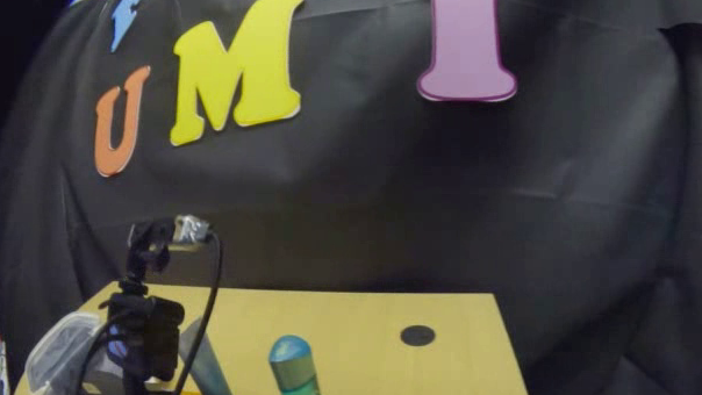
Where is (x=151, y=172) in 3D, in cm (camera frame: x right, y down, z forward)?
(-46.2, -9.9, 80.9)

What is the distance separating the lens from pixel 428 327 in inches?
23.20

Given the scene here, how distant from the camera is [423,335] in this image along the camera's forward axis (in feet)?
1.852

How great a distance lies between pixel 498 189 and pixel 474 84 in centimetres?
22.1

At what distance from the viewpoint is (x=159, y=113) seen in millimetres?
782

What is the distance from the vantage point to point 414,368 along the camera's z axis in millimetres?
476

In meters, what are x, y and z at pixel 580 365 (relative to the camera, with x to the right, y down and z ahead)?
(0.530, 0.413, 0.682)

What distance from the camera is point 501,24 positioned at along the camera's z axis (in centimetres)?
59.5

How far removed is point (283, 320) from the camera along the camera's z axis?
657mm

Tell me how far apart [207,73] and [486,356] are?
0.802m

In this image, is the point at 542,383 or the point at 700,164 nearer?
the point at 700,164

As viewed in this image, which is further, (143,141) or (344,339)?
(143,141)

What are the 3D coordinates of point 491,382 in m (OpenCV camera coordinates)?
(0.183, 0.271, 0.422)

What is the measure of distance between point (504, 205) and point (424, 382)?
38.9 centimetres

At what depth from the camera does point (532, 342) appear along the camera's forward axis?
69.7 cm

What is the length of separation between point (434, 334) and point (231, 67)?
0.694 metres

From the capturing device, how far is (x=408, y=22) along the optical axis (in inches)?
24.67

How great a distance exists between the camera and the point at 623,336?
642 mm

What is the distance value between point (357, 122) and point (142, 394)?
57.6 cm

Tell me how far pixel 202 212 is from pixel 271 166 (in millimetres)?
201
